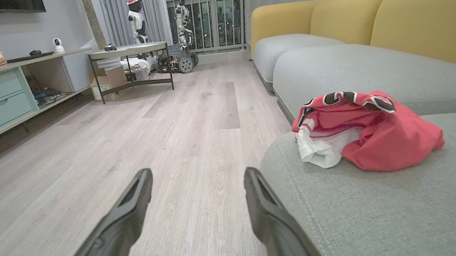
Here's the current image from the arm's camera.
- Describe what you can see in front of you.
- A pale wood-look floor stretches ahead, with a grey and yellow sofa on the right and a red cloth item with some white fabric lying on its grey seat. On the left there is a low cabinet and a table, and wheeled equipment stands near a large window or glass door at the back. Two dark gripper fingers are visible at the bottom of the view.
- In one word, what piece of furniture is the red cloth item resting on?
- Sofa
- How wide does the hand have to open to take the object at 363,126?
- Close to 111 millimeters.
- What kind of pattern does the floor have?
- The floor has a pale wood-grain plank pattern.
